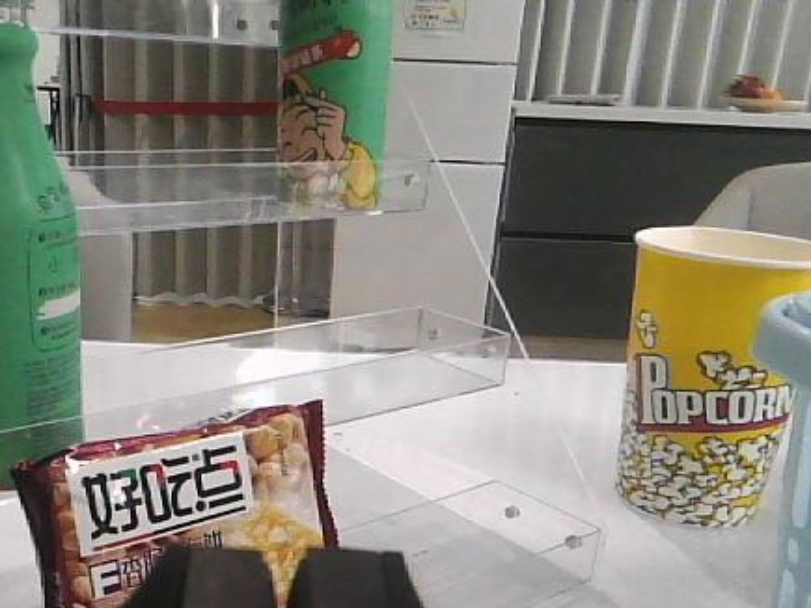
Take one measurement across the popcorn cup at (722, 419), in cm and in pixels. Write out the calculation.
Real span ~ 19.1 cm
Opposite edges: (711, 527), (743, 232)
Span in the image = sqrt((743 - 711)**2 + (527 - 232)**2) = 297 px
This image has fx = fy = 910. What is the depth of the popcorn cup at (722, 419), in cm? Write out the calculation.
Distance from the camera = focal length * real span / span in the image = 910 * 19.1 / 297 = 58.5 cm
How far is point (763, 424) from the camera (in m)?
0.56
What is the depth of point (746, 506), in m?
0.59
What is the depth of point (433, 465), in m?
0.68
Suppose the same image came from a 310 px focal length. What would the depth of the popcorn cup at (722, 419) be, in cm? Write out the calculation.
Distance from the camera = focal length * real span / span in the image = 310 * 19.1 / 297 = 19.9 cm
